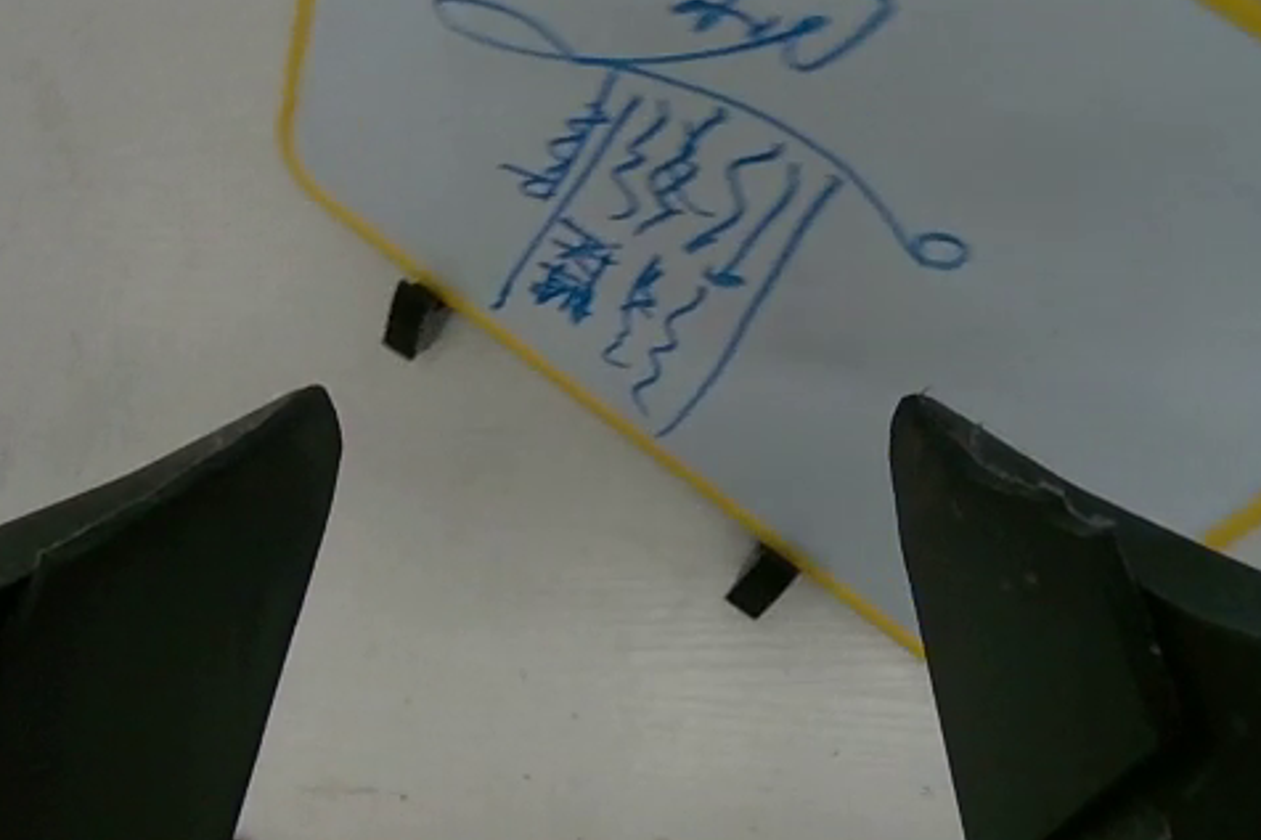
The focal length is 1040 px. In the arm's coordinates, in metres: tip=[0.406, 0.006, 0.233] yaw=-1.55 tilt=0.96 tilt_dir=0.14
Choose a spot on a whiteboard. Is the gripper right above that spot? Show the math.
Whiteboard: at (740, 75)
Spot straight below the gripper: (724, 391)
Gap right in the image: about 0.009 m
Gap up in the image: about 0.080 m
Image right, in the arm's axes = (cos(yaw), sin(yaw)) = (cos(-1.55), sin(-1.55)) = (0.021, -1.000)
Image up, in the arm's axes = (-sin(yaw), cos(yaw)) = (1.000, 0.021)
Move = gap right * image right + gap up * image up = 0.009 * (0.021, -1.000) + 0.080 * (1.000, 0.021) = (0.080, -0.007) m
Goal = tip + move = (0.406, 0.006) + (0.080, -0.007) = (0.486, -0.001) m
Length of the move = sqrt(0.080^2 + (-0.007)^2) = 0.080 m
Lined up (within 0.02 m)? 0.080 >= 0.02, so no
